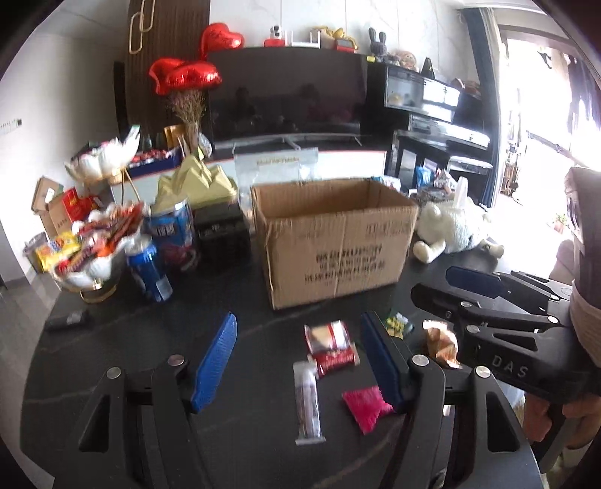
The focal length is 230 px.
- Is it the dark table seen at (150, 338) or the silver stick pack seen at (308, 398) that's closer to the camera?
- the silver stick pack
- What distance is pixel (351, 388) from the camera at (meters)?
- 0.256 m
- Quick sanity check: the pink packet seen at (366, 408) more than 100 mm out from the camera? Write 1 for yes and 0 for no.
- 1
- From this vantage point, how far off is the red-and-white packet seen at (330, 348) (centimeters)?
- 29.7 cm
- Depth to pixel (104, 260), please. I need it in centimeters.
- 28.8 cm
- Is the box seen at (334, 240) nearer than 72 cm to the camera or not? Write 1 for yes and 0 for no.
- 1
